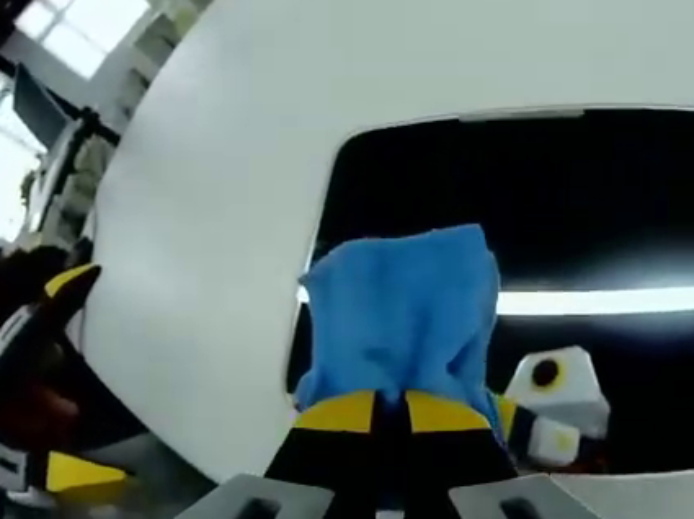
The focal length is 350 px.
Given 0.072 meters, is the cloth at <402, 306> nearer the camera than that? Answer: No
Given 0.3 meters, is the spot at <596, 53> nearer the camera than that? Answer: Yes
Given 0.4 meters, is the spot at <412, 75> nearer the camera than that? Answer: Yes
Given 0.2 meters, is the spot at <524, 288> nearer the camera than that? Answer: Yes
Given 0.4 meters, is the spot at <361, 87> nearer the camera than that? Answer: Yes
Given 0.1 meters, is the spot at <222, 372> nearer the camera than that? Answer: No
closer to camera: the spot at <466, 385> or the spot at <329, 217>? Answer: spot at <466, 385>
